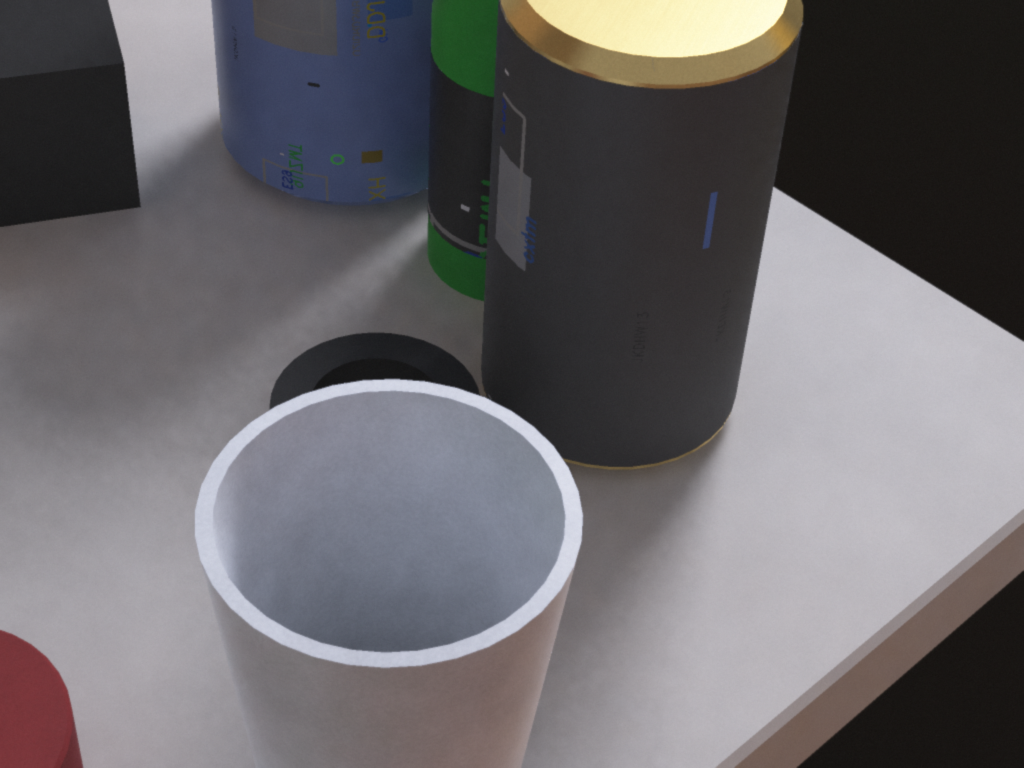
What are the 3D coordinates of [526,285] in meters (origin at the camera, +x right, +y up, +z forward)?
(0.003, 0.023, 0.436)

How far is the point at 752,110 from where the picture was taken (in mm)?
399

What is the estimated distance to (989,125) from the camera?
2.724ft

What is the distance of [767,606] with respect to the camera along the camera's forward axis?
439mm

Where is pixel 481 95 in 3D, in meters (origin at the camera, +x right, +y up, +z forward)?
(-0.008, 0.072, 0.467)

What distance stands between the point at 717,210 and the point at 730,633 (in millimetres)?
98

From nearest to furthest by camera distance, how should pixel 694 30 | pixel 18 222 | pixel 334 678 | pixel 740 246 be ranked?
pixel 334 678 → pixel 694 30 → pixel 740 246 → pixel 18 222

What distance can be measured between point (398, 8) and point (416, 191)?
0.062 m

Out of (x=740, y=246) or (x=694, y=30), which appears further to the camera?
(x=740, y=246)

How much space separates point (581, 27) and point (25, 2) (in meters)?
0.199

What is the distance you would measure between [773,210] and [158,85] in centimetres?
19.2

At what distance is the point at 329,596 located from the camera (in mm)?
373

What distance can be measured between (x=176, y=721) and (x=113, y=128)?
182mm

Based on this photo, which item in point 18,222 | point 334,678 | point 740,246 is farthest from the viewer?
point 18,222

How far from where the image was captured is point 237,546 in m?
0.340

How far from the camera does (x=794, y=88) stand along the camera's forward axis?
35.76 inches

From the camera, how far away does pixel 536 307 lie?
437mm

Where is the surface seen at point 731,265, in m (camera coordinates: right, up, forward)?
(0.050, 0.027, 0.430)

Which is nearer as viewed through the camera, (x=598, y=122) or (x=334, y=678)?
(x=334, y=678)

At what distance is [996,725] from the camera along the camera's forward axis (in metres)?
1.018

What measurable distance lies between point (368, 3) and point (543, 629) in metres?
0.224

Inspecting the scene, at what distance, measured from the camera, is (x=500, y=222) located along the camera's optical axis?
0.436 meters

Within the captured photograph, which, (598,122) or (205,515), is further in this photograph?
(598,122)
